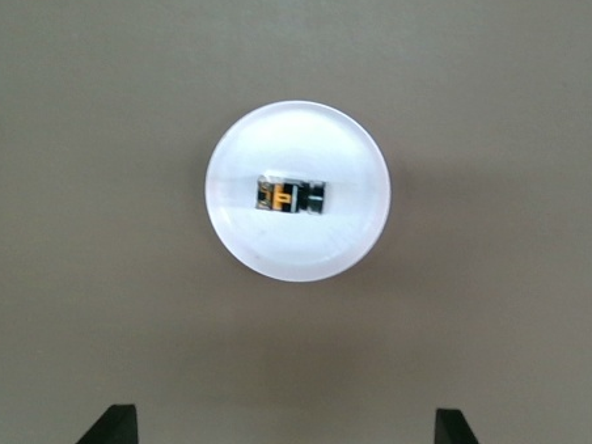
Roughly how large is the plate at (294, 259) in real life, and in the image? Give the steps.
Actual size: about 18.7 cm
Opposite edges: (204, 191), (390, 191)
Size in pixels = 390 - 204 = 186 px
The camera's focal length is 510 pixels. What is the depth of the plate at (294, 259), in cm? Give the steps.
Depth = focal length * actual size / size in pixels = 510 * 18.7 / 186 = 51.3 cm
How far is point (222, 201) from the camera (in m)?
0.52
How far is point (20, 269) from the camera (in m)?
0.55
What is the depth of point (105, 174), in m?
0.52
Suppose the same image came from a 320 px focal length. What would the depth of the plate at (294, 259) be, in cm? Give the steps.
Depth = focal length * actual size / size in pixels = 320 * 18.7 / 186 = 32.2 cm
